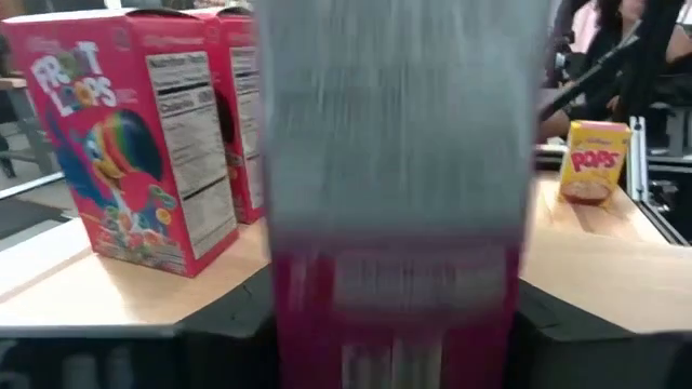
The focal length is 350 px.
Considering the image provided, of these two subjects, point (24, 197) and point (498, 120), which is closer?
point (498, 120)

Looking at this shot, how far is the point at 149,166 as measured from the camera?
156mm

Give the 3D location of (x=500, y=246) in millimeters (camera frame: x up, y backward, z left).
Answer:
(-8, -56, -24)

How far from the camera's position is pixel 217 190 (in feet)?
0.594

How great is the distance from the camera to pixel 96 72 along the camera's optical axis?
5.65 inches

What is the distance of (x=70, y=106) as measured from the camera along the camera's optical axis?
0.157 meters

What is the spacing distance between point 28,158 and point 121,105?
4.115 m

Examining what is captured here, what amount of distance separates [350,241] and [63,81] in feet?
0.555

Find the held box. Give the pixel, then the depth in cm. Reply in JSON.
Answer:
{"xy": [395, 217], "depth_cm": 5.3}

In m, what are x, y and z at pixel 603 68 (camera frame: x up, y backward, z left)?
(0.222, -0.595, -0.439)

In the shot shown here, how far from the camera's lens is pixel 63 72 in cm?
15.0

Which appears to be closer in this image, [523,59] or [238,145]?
[523,59]

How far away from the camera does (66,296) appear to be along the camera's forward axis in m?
0.167

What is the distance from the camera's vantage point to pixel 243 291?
0.232ft

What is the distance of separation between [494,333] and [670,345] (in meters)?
0.026

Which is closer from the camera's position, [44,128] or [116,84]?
[116,84]

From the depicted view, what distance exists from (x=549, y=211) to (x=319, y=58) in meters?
0.584

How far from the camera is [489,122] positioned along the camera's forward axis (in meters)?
0.051
